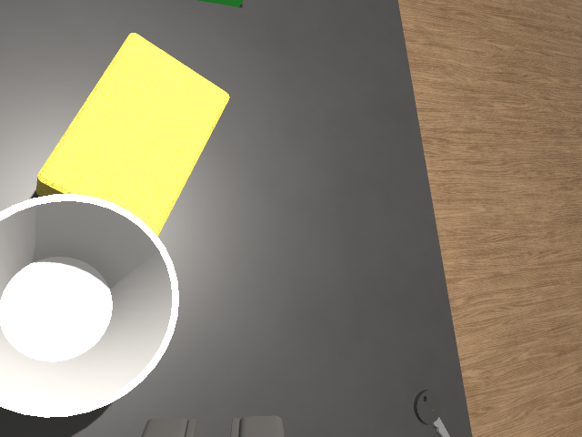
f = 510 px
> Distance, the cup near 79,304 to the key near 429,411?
Around 0.257 meters.
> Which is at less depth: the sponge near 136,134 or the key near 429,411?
The sponge.
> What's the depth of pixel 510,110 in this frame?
Around 1.875 meters.
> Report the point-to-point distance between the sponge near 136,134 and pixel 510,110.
Around 1.862 meters.
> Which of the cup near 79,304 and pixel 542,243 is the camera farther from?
Pixel 542,243.
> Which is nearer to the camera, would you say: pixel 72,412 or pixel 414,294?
Pixel 72,412.
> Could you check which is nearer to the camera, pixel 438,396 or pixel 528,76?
Pixel 438,396.
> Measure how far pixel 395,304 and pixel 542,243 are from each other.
Around 1.648 meters.
